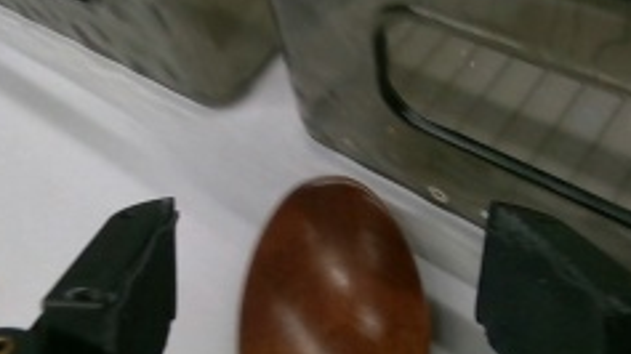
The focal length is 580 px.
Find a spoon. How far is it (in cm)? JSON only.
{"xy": [336, 336], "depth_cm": 12.3}
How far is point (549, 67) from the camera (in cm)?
8.6
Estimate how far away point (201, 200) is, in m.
0.161
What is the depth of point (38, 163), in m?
0.183
